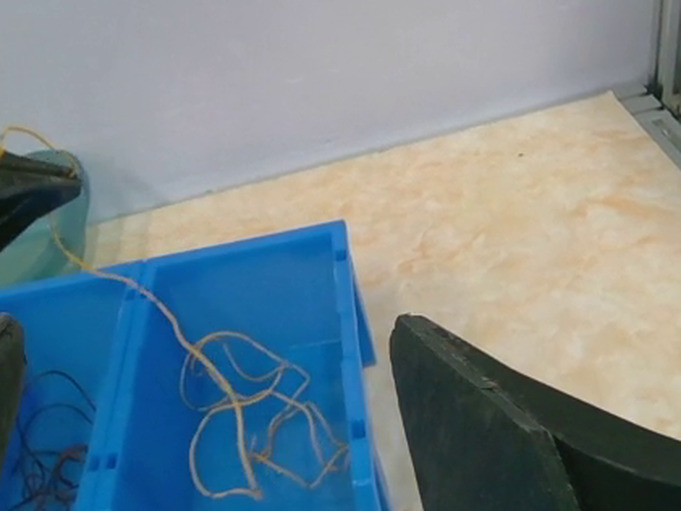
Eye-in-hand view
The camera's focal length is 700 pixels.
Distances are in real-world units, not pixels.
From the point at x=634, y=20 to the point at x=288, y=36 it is 34cm.
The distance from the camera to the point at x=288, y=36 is 68cm.
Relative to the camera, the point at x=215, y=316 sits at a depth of 53cm.
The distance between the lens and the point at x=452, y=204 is 66cm.
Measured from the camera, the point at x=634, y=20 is 73cm away.
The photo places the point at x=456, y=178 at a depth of 69cm.
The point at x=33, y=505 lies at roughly 50cm from the camera.
